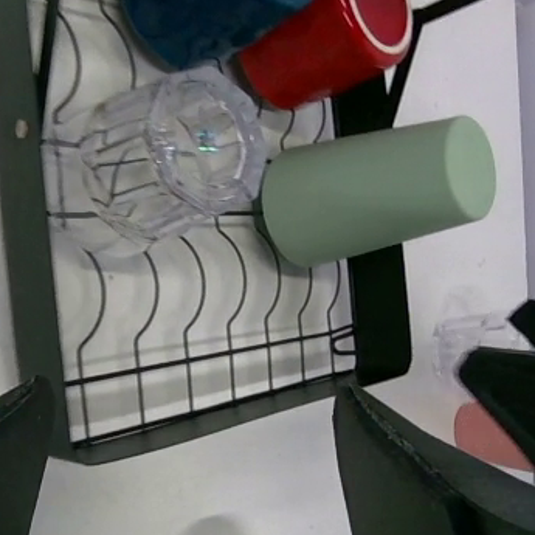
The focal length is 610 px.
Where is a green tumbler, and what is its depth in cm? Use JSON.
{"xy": [351, 196], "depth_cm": 37.0}
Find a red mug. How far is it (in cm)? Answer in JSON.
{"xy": [351, 33], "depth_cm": 35.5}
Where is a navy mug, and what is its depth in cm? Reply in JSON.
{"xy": [199, 2], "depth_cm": 32.3}
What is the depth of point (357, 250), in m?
0.404
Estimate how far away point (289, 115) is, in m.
0.448
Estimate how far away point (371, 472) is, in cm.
11.5
